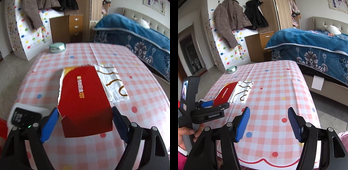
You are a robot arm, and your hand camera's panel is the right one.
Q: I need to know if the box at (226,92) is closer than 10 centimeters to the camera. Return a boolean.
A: false
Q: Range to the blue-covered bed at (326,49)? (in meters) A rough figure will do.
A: Somewhere near 0.30 meters.
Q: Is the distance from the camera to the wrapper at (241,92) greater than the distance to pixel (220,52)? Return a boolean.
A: false
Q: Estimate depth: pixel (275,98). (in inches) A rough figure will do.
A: The camera is 9 inches from pixel (275,98).
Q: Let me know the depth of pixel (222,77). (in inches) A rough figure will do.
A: Roughly 17 inches from the viewpoint.
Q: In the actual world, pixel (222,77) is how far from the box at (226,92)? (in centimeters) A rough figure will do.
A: roughly 19 centimeters
